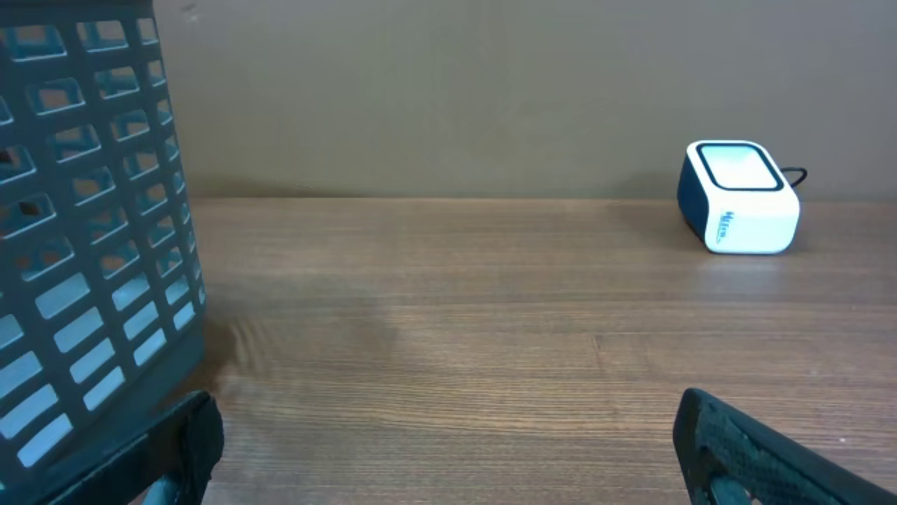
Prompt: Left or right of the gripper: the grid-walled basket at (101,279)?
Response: Pretty sure it's left.

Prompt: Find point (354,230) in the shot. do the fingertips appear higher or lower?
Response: The fingertips are lower in the shot.

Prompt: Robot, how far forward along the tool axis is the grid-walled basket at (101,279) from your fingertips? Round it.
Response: 6 inches or so.

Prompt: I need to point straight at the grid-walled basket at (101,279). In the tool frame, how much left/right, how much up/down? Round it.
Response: The gripper should go 8 inches left and 2 inches down.

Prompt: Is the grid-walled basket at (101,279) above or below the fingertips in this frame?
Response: In the frame, the grid-walled basket at (101,279) is above the fingertips.

